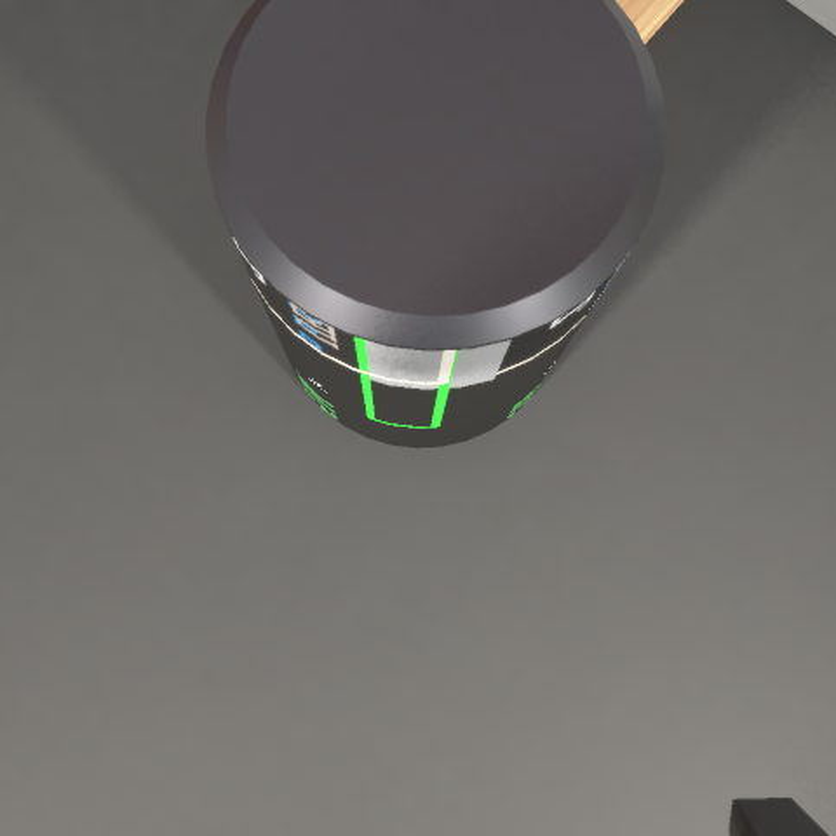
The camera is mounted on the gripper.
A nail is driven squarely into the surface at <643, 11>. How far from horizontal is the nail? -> 90°.
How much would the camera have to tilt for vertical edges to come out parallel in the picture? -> 80°.
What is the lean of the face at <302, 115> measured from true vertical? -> 90°.
